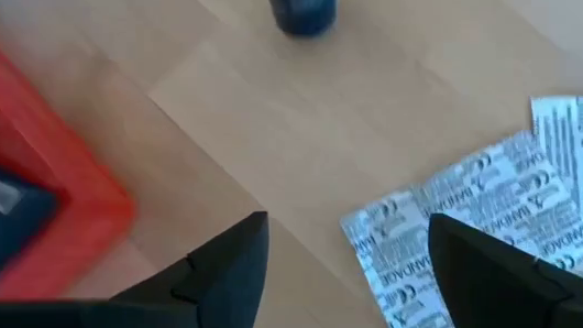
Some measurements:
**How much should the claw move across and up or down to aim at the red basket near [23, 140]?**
I'd say 13.8 cm left and 1.3 cm up.

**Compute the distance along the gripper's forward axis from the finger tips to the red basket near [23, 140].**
Close to 5.2 cm.

